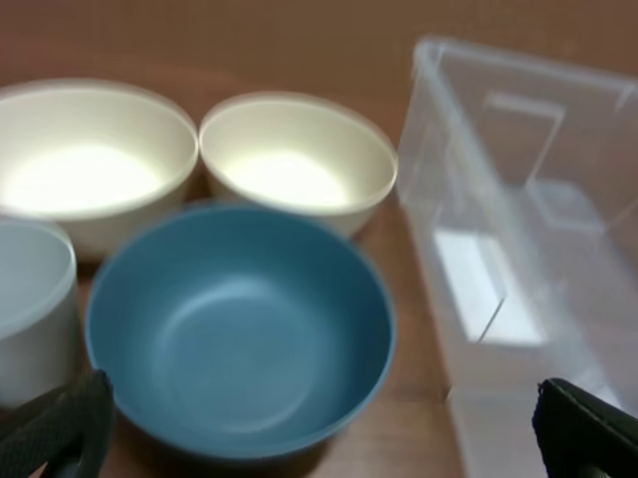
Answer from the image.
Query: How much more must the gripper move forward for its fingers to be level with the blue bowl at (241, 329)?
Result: Roughly 17.3 cm.
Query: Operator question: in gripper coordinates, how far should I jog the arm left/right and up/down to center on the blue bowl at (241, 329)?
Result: Left by 6.0 cm, down by 11.7 cm.
